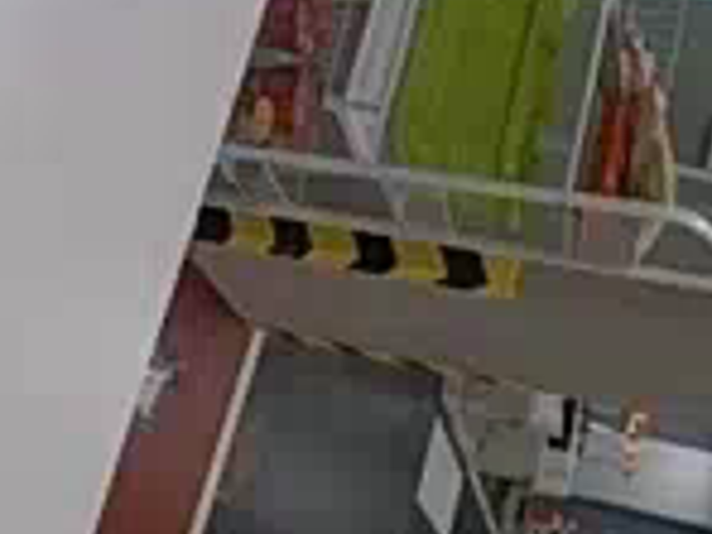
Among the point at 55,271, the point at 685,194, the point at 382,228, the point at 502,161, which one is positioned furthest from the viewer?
the point at 685,194

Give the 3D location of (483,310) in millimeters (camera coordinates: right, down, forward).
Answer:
(269, 95, 2390)

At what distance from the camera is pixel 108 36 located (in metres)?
0.454

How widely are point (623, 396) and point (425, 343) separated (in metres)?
0.488

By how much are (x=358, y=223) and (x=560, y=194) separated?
43.9cm

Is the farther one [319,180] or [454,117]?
[319,180]

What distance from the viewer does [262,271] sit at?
2.534 m

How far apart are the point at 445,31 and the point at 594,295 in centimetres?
74.6

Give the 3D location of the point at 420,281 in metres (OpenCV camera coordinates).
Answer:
(0.127, 0.030, 2.273)

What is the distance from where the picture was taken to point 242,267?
8.250ft

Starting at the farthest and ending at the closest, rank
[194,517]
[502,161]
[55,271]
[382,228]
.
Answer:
[194,517], [382,228], [502,161], [55,271]

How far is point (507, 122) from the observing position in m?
1.555

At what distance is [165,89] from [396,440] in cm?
501.7

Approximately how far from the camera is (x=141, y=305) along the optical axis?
0.527 metres

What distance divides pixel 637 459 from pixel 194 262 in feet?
30.318

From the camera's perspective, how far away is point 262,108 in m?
1.655

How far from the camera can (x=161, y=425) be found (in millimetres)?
2730

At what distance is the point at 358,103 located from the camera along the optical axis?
194.7 cm

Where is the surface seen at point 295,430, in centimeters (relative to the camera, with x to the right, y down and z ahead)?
(-23.0, 59.5, 382.4)

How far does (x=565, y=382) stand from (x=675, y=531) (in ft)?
29.116

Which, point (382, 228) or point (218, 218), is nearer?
point (382, 228)

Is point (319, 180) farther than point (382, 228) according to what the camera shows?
Yes

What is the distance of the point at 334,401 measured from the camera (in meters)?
4.233
